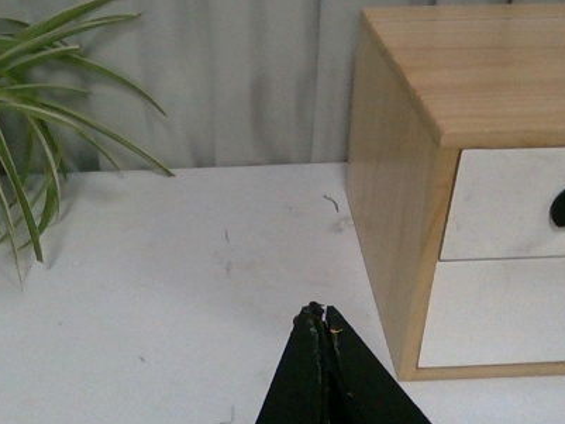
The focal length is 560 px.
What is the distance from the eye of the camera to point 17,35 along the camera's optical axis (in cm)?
53.4

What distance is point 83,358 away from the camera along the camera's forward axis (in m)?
0.434

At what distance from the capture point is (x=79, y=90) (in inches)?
22.94

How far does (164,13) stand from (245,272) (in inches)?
10.73

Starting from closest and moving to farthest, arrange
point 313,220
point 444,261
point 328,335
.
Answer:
point 328,335 → point 444,261 → point 313,220

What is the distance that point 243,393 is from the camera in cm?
41.2

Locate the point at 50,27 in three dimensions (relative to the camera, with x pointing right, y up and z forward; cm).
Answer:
(-23.0, 18.3, 53.6)

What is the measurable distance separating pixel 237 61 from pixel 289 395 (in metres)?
0.547

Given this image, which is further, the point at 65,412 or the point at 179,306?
the point at 179,306

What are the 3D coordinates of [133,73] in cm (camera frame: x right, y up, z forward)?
(-16.0, 14.8, 58.8)

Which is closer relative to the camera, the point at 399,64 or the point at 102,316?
the point at 399,64

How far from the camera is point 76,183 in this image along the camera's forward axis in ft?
2.085

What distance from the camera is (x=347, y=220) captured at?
588mm

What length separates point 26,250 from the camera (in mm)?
536

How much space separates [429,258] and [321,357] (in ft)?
0.923

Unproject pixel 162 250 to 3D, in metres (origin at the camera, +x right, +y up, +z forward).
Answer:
(-0.117, -0.037, 0.544)

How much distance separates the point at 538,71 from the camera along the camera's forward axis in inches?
14.78

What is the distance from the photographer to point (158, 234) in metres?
0.563

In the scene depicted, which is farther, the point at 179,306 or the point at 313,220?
the point at 313,220

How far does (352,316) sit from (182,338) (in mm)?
142

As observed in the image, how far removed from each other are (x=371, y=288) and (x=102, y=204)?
0.300 meters

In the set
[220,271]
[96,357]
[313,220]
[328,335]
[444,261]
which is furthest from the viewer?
[313,220]

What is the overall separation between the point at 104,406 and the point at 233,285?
15.3 cm
